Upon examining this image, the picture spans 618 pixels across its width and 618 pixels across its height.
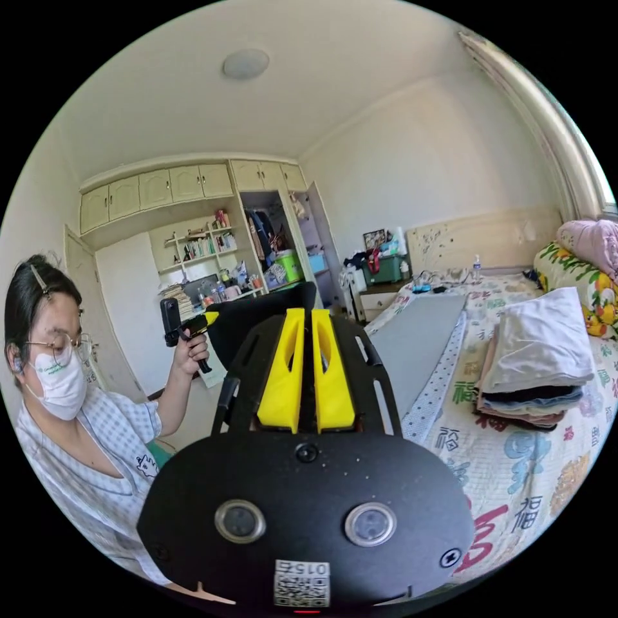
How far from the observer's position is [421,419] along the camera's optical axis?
1.487 feet

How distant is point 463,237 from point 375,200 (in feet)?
4.381

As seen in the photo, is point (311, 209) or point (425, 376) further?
point (311, 209)

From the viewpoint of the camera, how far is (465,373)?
53.4 cm

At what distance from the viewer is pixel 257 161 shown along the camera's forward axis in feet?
7.813

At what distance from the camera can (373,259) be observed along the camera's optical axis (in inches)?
87.65

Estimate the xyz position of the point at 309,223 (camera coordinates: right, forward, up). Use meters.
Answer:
(-0.007, 3.284, 1.777)

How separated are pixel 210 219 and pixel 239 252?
845 mm

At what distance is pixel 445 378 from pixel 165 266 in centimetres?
341.8

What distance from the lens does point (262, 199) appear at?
9.156 feet

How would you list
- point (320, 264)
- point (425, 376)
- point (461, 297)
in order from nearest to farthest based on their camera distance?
point (425, 376), point (461, 297), point (320, 264)

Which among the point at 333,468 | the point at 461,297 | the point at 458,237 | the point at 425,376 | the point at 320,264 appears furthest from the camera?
the point at 320,264

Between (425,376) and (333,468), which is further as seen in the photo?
(425,376)

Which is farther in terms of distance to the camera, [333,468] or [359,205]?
[359,205]

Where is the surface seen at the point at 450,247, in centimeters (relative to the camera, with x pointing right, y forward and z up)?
(169.0, 171.6, 81.3)

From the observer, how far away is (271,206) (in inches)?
121.73

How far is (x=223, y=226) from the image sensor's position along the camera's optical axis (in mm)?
2663

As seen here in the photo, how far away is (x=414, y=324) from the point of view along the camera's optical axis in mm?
1065

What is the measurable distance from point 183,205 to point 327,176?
2.396 metres

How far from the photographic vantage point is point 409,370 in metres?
0.695

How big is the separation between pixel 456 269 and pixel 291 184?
3001 mm

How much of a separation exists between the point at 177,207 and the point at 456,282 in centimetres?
356.3

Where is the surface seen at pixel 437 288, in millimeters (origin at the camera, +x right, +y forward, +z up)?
(1248, 1525, 268)
